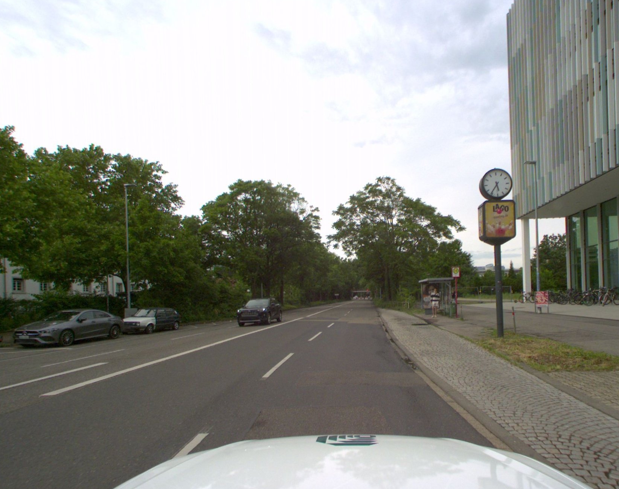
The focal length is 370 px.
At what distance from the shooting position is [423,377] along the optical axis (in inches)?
265

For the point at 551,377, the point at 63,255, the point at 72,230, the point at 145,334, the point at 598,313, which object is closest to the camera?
the point at 551,377

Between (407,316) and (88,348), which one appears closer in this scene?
(88,348)

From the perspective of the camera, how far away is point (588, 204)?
2900cm

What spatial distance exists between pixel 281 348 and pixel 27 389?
19.4 ft

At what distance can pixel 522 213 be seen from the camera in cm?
3260

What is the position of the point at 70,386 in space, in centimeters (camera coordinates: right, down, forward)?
(-433, 257, 679)

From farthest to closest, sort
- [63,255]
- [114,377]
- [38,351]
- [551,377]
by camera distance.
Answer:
[63,255], [38,351], [114,377], [551,377]

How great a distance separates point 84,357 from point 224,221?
29390 millimetres

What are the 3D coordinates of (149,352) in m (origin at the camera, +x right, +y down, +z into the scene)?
(-4.75, 3.24, 11.10)

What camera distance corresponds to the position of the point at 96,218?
98.4 ft

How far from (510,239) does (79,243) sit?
30259 mm

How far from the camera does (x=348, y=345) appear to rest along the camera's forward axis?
440 inches

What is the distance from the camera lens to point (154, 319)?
20.6 m

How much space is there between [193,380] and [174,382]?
1.07ft

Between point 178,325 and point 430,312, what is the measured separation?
17136 millimetres

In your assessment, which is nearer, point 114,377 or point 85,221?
point 114,377

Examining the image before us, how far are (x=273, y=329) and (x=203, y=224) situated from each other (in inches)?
1100

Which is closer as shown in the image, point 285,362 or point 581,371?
point 581,371

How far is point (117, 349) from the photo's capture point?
12.9 meters

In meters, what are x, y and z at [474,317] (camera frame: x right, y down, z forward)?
(9.45, 4.08, 19.72)

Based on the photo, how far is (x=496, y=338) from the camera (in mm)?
10415

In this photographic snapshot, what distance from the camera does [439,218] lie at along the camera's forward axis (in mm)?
41656
